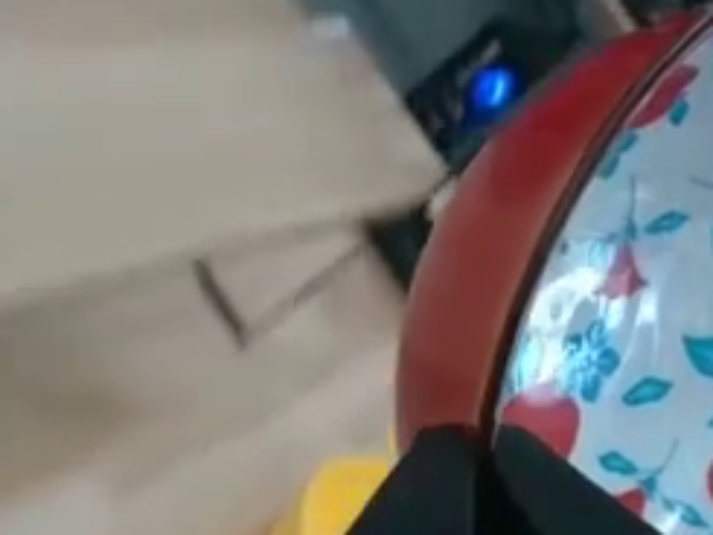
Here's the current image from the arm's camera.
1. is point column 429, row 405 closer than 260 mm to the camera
Yes
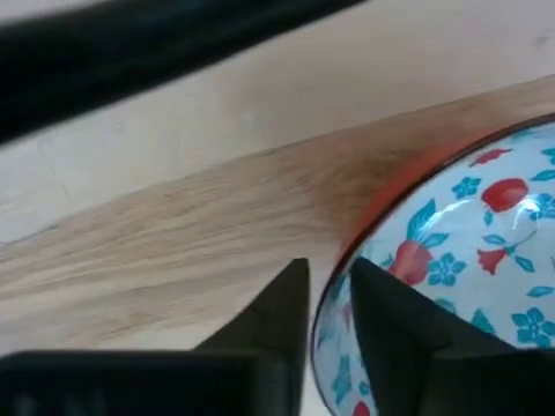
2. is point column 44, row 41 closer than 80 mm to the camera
No
